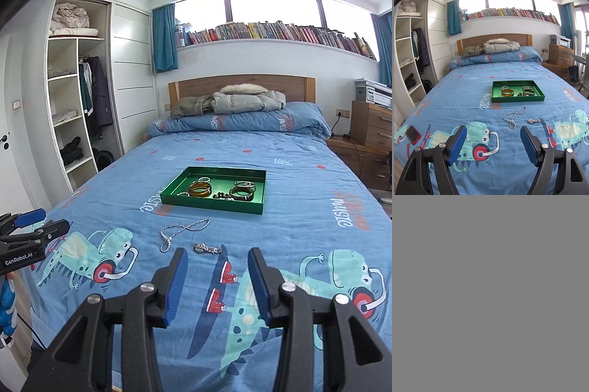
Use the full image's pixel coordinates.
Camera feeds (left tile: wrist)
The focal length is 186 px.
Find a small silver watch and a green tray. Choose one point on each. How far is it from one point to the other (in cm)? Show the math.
Small silver watch: at (207, 248), depth ~ 38.5 cm
Green tray: at (211, 207), depth ~ 50.5 cm
Difference in the image plane ~ 8.6 cm
Depth difference = 50.5 - 38.5 = 12.0 cm
Straight-line distance = sqrt(difference in the image plane**2 + depth difference**2) = sqrt(8.6**2 + 12.0**2) = 14.8 cm
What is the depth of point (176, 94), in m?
1.79
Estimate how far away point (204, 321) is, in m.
0.26
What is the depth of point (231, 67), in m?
1.55
